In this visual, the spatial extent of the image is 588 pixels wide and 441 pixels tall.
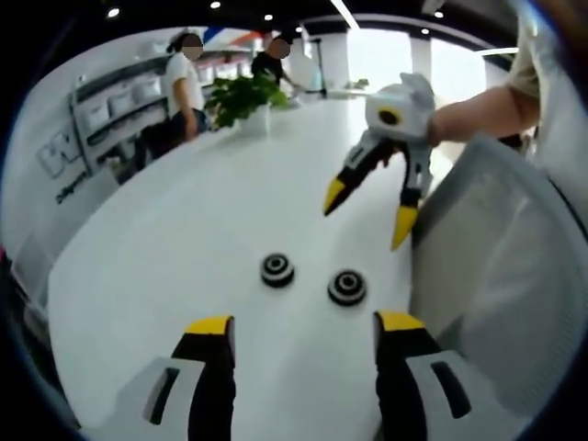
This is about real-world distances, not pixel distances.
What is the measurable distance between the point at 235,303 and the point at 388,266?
0.652ft

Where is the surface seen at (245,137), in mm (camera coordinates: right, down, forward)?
(-240, -393, 782)

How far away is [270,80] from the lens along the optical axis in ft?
2.030

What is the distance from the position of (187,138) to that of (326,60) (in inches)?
158.48

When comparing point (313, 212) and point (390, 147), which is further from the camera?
point (313, 212)

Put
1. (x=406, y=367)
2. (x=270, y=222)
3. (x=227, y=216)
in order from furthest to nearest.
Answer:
1. (x=227, y=216)
2. (x=270, y=222)
3. (x=406, y=367)

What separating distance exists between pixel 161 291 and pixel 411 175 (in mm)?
380

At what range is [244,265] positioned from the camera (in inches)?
10.31

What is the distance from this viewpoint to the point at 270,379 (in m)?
0.148

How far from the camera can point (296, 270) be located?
0.248 m

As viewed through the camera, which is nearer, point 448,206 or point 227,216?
point 448,206

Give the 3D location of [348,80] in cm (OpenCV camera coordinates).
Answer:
(107.9, -320.7, 333.2)

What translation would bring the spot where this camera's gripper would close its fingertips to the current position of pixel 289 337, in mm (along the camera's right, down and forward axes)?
(-14, 60, 67)

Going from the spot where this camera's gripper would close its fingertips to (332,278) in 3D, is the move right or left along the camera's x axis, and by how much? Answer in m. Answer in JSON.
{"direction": "right", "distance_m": 0.033}

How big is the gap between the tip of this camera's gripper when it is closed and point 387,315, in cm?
5.1

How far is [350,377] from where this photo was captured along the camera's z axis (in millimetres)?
142

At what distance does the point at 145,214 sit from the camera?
1.387 feet

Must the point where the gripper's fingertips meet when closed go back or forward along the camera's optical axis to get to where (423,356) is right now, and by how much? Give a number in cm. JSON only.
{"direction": "back", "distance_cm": 6.2}

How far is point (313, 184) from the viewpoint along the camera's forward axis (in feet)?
1.302

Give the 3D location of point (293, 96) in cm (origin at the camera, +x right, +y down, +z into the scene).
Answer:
(-4.6, -96.1, 122.8)

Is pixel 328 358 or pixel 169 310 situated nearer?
pixel 328 358

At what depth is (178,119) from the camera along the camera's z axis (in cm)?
95.8

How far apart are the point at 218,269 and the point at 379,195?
0.309 meters

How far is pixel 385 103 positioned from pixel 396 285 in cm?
20.7

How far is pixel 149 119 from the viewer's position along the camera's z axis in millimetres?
1525

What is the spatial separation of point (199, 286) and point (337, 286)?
0.616ft

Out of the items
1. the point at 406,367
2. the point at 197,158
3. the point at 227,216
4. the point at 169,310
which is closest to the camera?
the point at 406,367
